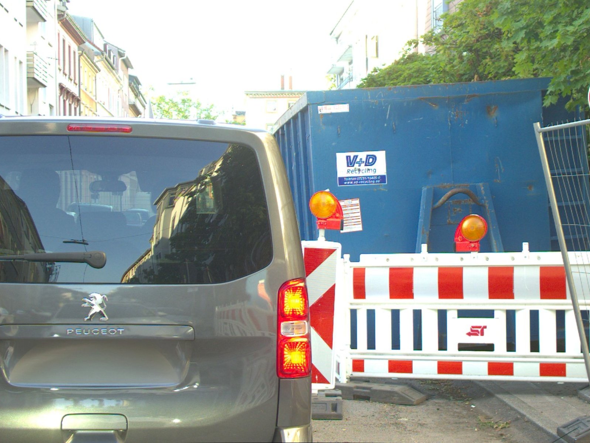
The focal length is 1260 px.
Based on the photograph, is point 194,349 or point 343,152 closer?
point 194,349

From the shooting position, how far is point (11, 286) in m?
4.91

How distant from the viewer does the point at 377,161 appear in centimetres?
1134

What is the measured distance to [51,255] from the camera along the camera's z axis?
504 cm

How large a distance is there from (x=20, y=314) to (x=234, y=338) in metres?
0.84

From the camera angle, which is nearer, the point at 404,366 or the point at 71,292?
the point at 71,292

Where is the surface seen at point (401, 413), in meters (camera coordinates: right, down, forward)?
(0.81, 1.46, 9.66)

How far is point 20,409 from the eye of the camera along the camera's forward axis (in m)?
4.95

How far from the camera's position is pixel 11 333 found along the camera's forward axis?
4941 mm

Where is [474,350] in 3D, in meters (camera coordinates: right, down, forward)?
(1.60, 1.14, 11.32)

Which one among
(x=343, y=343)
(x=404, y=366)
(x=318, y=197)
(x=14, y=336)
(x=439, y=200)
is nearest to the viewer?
(x=14, y=336)

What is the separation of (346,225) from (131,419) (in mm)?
6324

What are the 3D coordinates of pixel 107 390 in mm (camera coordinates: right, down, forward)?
(-743, 662, 4994)

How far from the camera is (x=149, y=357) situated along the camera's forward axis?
198 inches

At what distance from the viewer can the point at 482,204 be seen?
11321 mm

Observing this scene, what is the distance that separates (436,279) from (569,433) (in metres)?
2.02

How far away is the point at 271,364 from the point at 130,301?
63cm

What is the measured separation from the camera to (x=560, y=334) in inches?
452

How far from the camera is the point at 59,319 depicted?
496cm

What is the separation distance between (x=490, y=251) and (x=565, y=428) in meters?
2.94

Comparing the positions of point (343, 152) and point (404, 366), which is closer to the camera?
point (404, 366)

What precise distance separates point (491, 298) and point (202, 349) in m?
5.18

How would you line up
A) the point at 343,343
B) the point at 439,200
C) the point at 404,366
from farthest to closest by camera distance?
the point at 439,200 → the point at 404,366 → the point at 343,343
